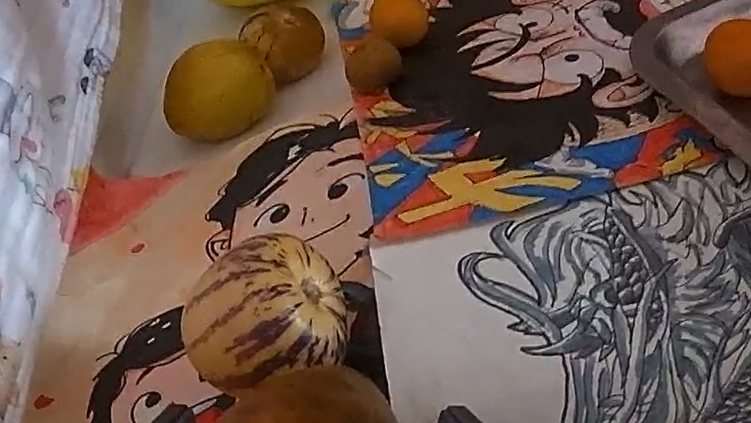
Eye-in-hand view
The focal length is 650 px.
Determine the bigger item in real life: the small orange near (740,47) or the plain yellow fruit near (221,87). plain yellow fruit
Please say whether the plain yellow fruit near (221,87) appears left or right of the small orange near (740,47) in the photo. left
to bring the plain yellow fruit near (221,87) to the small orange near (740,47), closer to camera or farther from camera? closer
